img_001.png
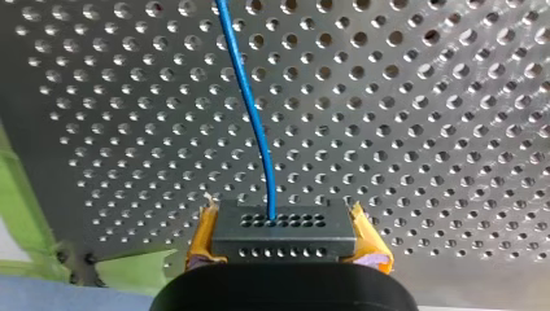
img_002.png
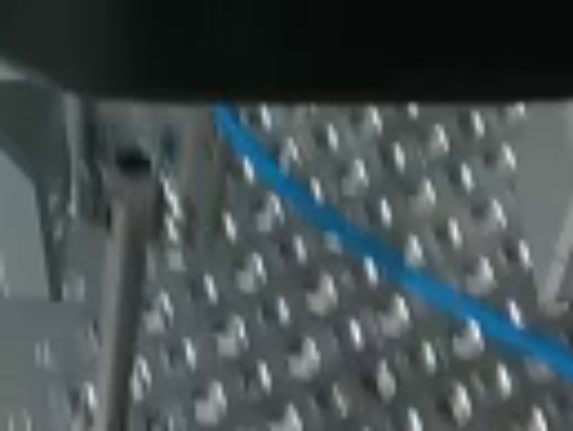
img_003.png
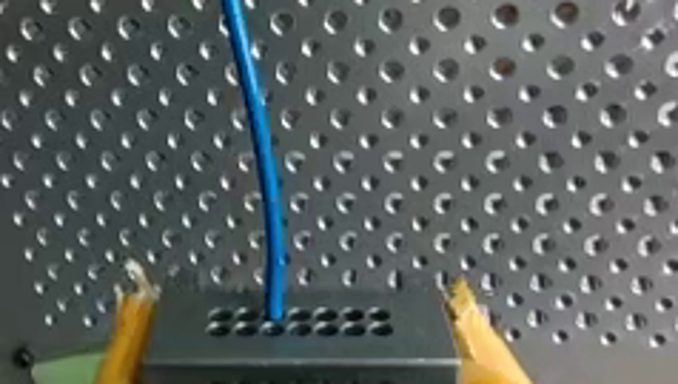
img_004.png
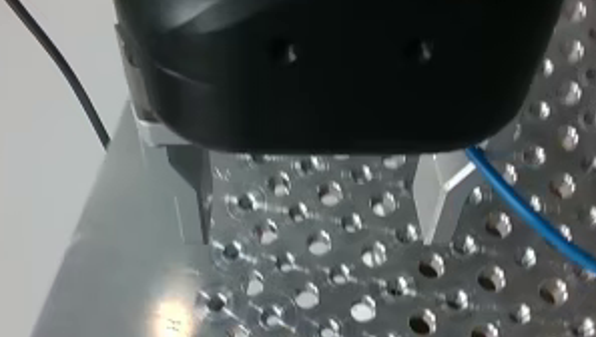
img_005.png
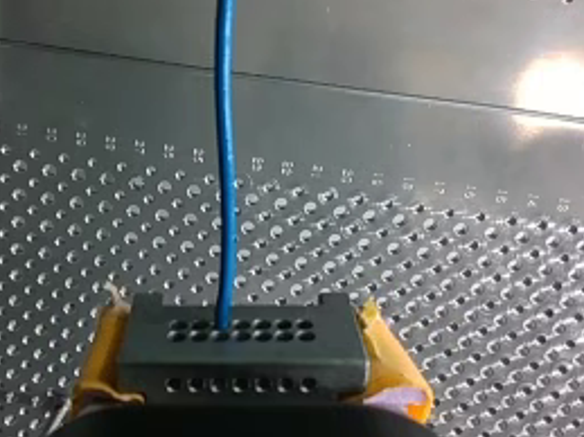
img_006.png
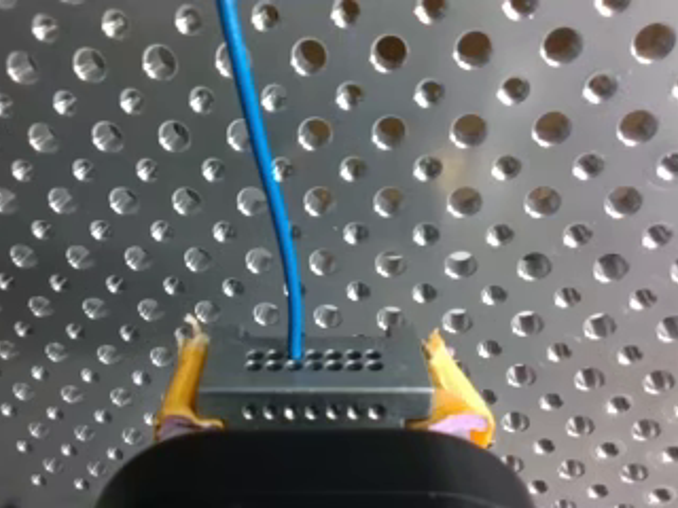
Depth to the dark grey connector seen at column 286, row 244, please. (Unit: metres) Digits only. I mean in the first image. 0.110
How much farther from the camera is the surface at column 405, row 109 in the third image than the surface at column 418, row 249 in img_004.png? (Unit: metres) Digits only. 0.116
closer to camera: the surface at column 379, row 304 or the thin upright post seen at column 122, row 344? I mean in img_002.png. thin upright post seen at column 122, row 344
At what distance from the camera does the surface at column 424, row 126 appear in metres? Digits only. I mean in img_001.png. 0.255
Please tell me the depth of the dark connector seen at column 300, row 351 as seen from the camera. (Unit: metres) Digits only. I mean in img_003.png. 0.112
